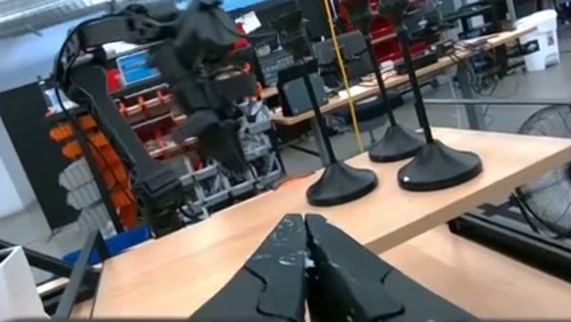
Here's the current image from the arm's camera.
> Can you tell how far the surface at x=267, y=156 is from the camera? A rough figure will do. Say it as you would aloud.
Two hundred seventy centimetres.
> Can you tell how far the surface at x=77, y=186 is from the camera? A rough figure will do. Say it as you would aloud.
Two hundred eighty-seven centimetres.
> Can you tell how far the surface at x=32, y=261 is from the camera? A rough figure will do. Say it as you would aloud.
Seventy centimetres.
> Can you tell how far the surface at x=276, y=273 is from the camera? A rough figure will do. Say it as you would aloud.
Seven centimetres.
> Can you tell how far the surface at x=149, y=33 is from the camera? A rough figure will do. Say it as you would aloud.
Fifty-six centimetres.
